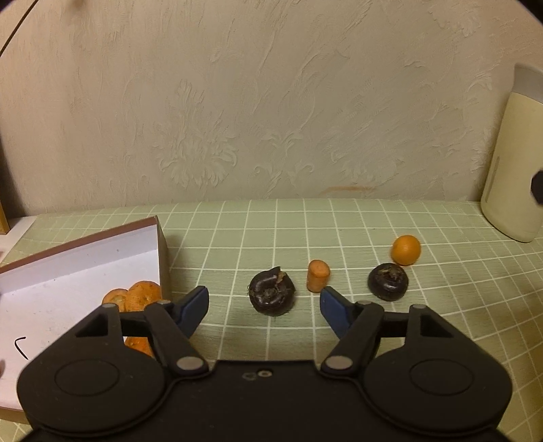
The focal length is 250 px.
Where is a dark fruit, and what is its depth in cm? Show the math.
Pixel: (272, 295)
Opposite edges: (249, 300), (294, 285)
Size in pixels = √((294 - 249)² + (300 - 285)²) = 47 px
Physical size ≈ 3.9 cm
Distance from the camera = focal length · physical size / size in pixels = 250 · 3.9 / 47 = 20.7 cm
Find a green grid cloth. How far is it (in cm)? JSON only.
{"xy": [339, 224], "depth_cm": 30.1}
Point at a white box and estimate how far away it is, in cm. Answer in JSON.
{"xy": [68, 272], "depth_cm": 24.7}
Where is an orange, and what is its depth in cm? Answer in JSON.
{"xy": [406, 250], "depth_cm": 22.6}
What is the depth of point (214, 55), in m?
0.27
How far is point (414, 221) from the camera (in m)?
0.30
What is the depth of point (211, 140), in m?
0.34
